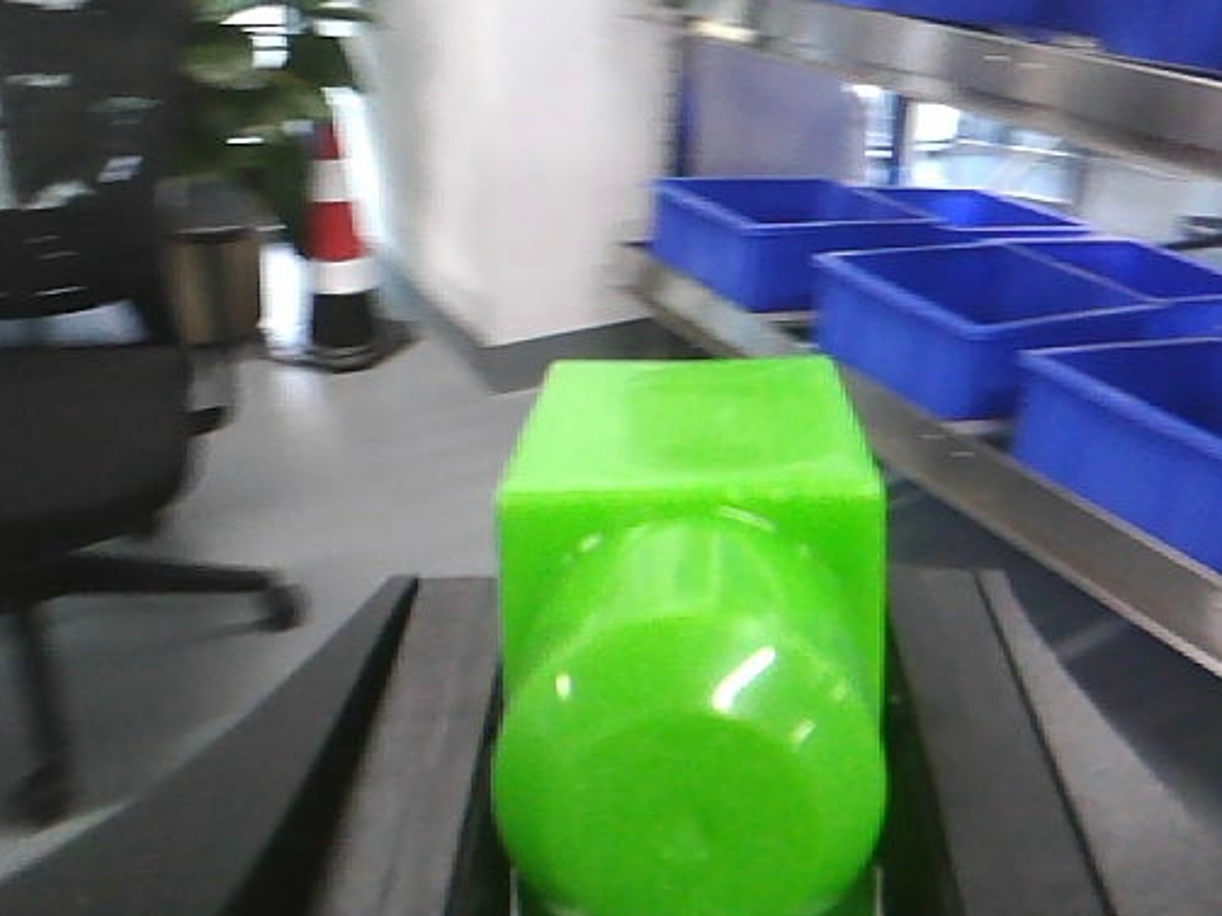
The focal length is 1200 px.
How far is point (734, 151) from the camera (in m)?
2.612
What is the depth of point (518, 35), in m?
2.320
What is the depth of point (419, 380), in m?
2.728
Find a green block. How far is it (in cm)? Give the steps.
Pixel: (688, 586)
Opposite edges: (501, 652), (885, 652)
Size in the image = 885 - 501 = 384 px
Physical size ≈ 2.9 cm
Distance = focal length × physical size / size in the image = 1200 × 2.9 / 384 = 9.1 cm
